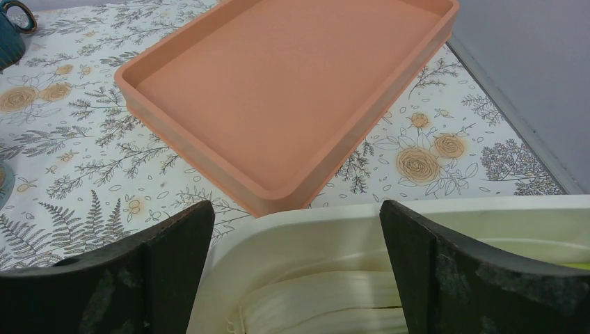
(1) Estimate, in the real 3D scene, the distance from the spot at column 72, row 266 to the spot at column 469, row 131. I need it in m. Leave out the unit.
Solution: 0.326
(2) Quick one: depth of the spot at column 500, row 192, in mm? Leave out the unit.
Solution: 261
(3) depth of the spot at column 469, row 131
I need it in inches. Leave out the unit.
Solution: 11.7
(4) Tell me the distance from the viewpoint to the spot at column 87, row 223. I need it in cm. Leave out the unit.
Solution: 24.8
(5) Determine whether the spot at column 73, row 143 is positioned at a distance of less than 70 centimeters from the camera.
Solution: Yes.
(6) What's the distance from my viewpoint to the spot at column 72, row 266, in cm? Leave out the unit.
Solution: 7.0
